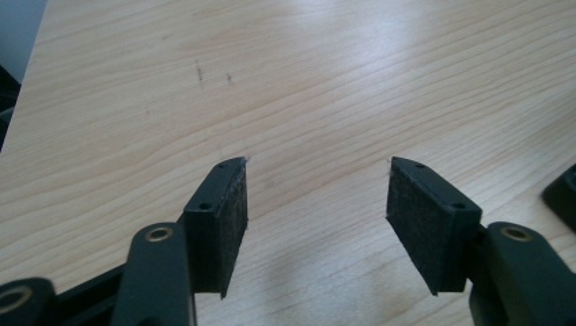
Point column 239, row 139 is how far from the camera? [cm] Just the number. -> 18.4
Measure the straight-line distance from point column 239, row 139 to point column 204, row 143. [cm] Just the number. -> 2.3
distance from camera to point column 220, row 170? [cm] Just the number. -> 9.4
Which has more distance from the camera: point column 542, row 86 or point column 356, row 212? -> point column 542, row 86
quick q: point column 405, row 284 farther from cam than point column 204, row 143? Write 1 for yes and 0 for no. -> 0
